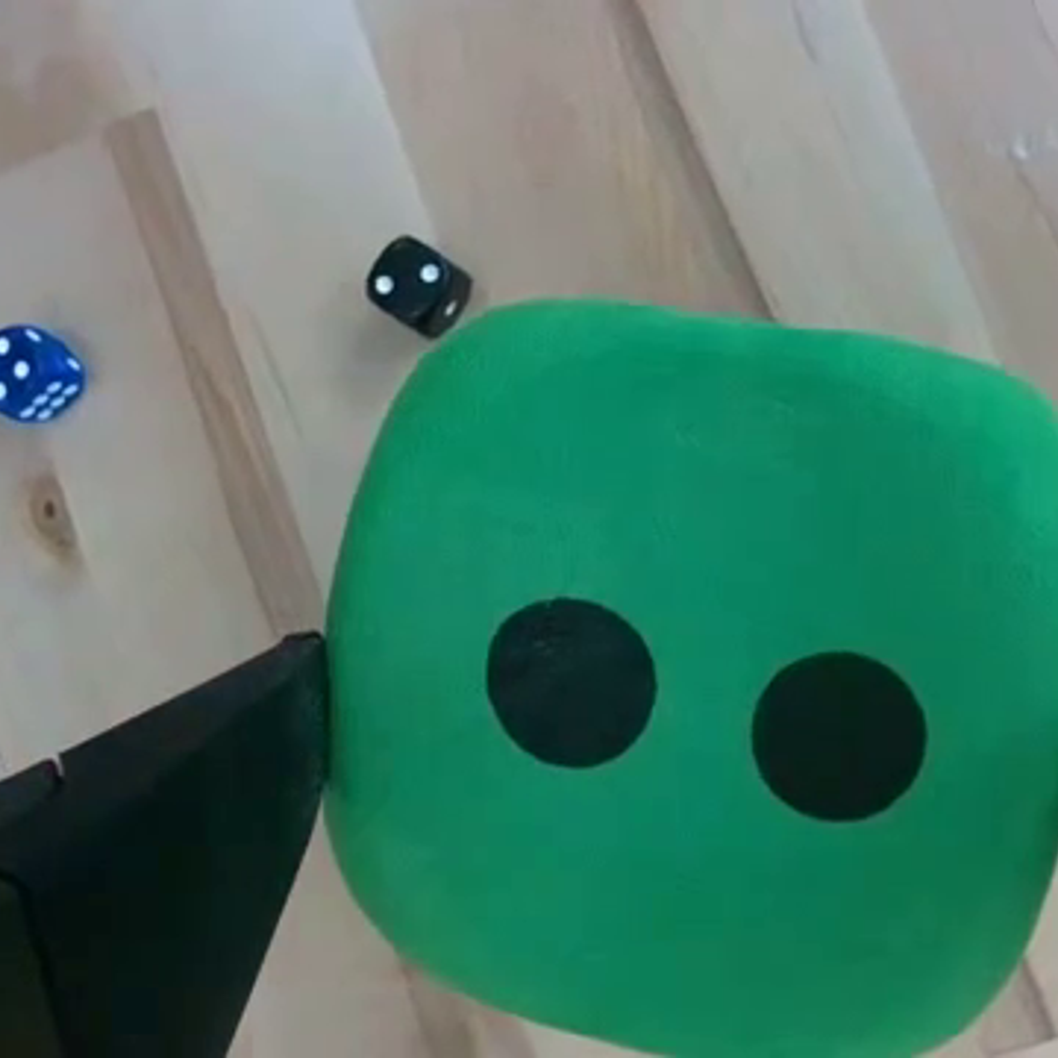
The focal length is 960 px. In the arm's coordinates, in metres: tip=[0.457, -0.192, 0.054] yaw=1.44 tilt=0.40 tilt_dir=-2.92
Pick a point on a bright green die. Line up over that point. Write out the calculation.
Bright green die: pixel (700, 677)
Spot straight below the gripper: (718, 690)
Offset right in the picture ≈ -0.001 m
Offset up in the picture ≈ 0.004 m
Picture right, in the arm's axes = (cos(yaw), sin(yaw)) = (cos(1.44), sin(1.44)) = (0.130, 0.991)
Picture up, in the arm's axes = (-sin(yaw), cos(yaw)) = (-0.991, 0.130)
Move = offset right * picture right + offset up * picture up = -0.001 * (0.130, 0.991) + 0.004 * (-0.991, 0.130) = (-0.004, 0.000) m
Target = tip + move = (0.457, -0.192) + (-0.004, 0.000) = (0.453, -0.192) m
Distance to move = sqrt((-0.004)^2 + 0.000^2) = 0.004 m
Lined up already (within 0.02 m)? 0.004 < 0.02, so yes
